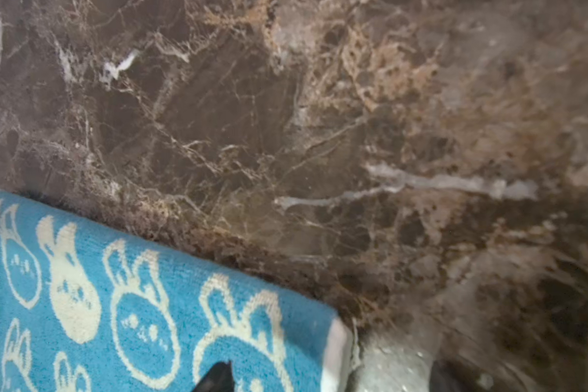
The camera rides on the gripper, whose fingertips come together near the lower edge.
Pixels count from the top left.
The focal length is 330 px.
how far do the fingers have to go forward to get to the blue towel at (149,330)
Options: 5 mm | 45 mm | 22 mm | 11 mm
Answer:
45 mm
Lateral offset direction of the blue towel at (149,330) relative to the TCP: left or right?
Options: left | right
Answer:
left
